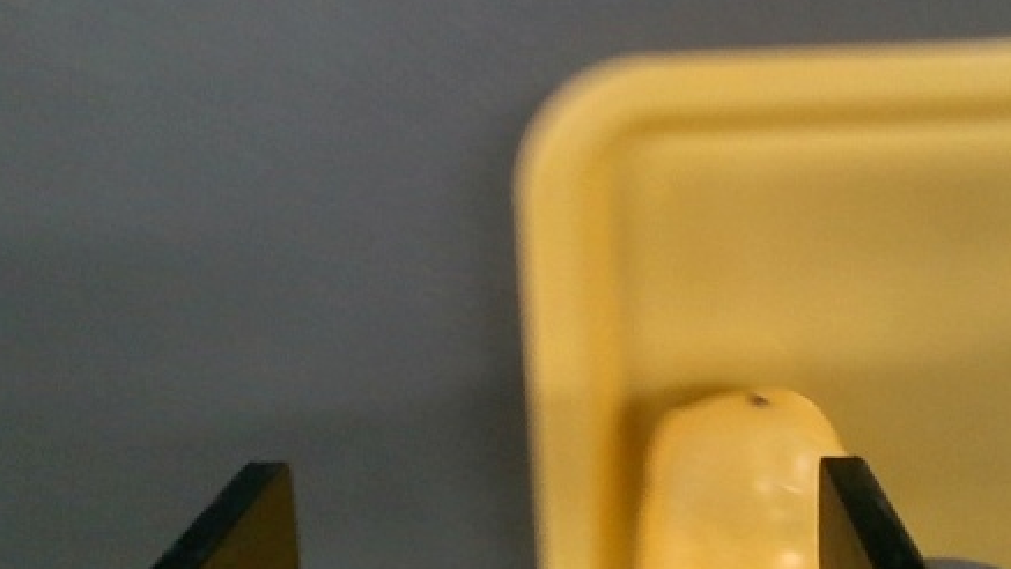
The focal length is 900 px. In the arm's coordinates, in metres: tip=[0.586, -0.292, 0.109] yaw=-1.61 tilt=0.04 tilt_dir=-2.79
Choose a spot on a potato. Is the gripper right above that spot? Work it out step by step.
Potato: at (734, 544)
Spot straight below the gripper: (574, 361)
Gap right in the picture ≈ 0.042 m
Gap up in the picture ≈ -0.044 m
Picture right, in the arm's axes = (cos(yaw), sin(yaw)) = (cos(-1.61), sin(-1.61)) = (-0.039, -0.999)
Picture up, in the arm's axes = (-sin(yaw), cos(yaw)) = (0.999, -0.039)
Move = gap right · picture right + gap up · picture up = 0.042 · (-0.039, -0.999) + (-0.044) · (0.999, -0.039) = (-0.046, -0.040) m
Target = tip + move = (0.586, -0.292) + (-0.046, -0.040) = (0.540, -0.332) m
Length of the move = √((-0.046)² + (-0.040)²) = 0.061 m
Lined up (within 0.02 m)? 0.061 ≥ 0.02, so no
